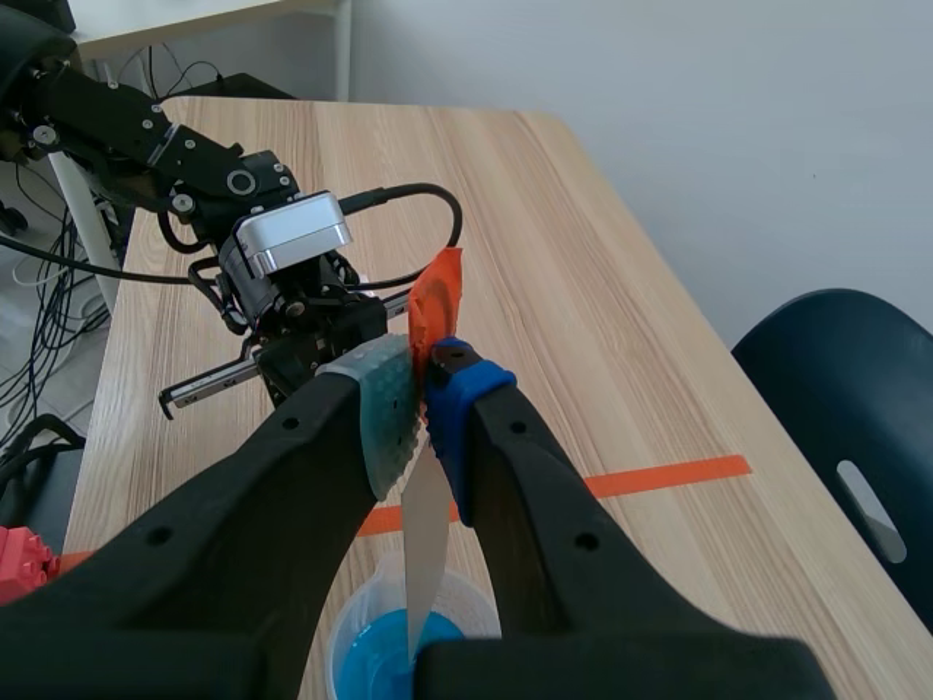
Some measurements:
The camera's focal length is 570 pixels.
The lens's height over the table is 40 centimeters.
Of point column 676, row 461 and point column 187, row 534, point column 187, row 534 is higher.
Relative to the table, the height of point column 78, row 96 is 24 centimeters.
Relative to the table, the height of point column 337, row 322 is 17 centimeters.
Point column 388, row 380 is 31 centimeters above the table.
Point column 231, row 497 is 33 centimeters above the table.
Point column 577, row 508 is 34 centimeters above the table.
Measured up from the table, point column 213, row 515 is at 33 centimeters.
